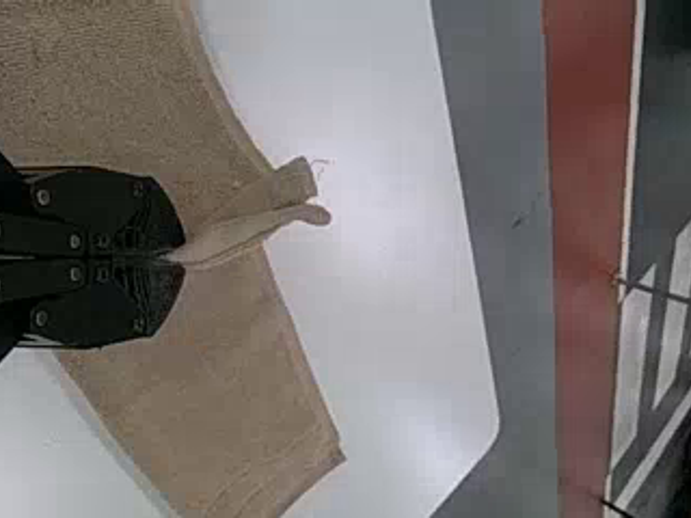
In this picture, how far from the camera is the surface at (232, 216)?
13.4 inches
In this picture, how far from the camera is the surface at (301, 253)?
16.5 inches
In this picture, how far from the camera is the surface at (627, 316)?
136.9 inches
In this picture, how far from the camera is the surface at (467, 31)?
63.4 inches
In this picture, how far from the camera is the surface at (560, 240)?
97.8 inches
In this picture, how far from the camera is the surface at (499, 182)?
78.2 inches
